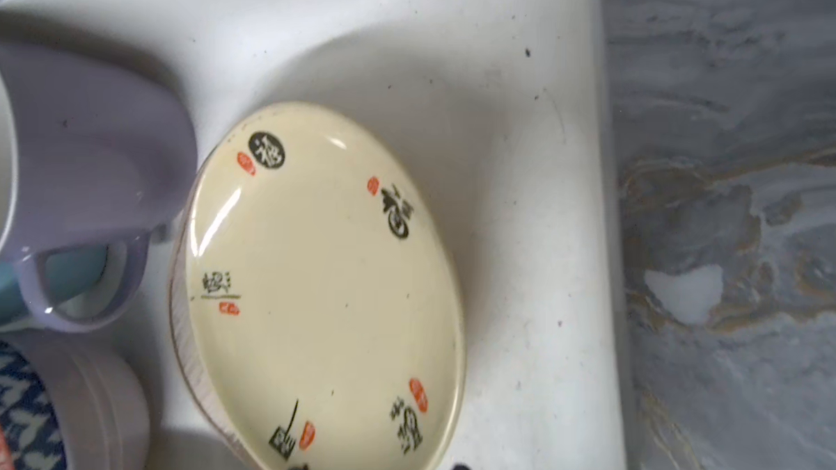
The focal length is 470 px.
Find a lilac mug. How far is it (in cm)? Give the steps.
Pixel: (55, 144)
Edges: (14, 266), (76, 54)
Apparent size = √((76 - 14)² + (266 - 54)²) = 221 px
Actual size ≈ 8.8 cm
Depth = focal length × actual size / apparent size = 470 × 8.8 / 221 = 18.7 cm
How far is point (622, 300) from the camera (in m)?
0.158
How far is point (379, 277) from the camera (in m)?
0.179
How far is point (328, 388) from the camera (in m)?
0.200
